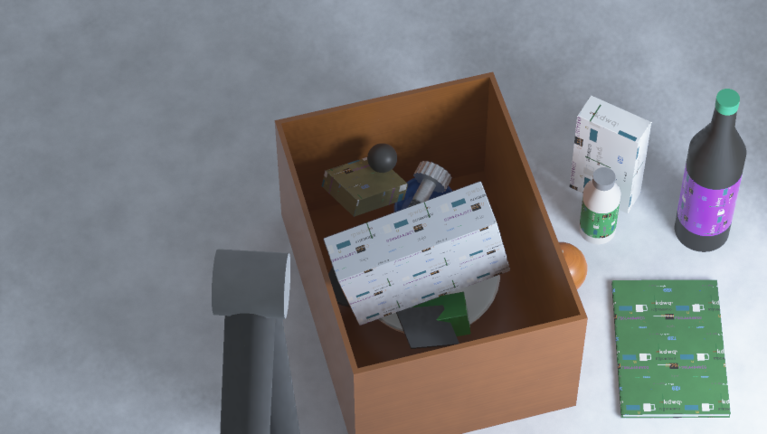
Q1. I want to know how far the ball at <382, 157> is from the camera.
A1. Roughly 3.01 m from the viewpoint.

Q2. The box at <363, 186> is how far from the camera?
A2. Roughly 3.01 m.

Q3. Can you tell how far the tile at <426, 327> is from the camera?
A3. It's 2.95 m away.

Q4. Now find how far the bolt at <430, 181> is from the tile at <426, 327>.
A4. About 0.21 m.

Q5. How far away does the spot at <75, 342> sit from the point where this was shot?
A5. It's roughly 3.06 m from the lens.

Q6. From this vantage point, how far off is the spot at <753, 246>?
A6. The depth is 3.14 m.

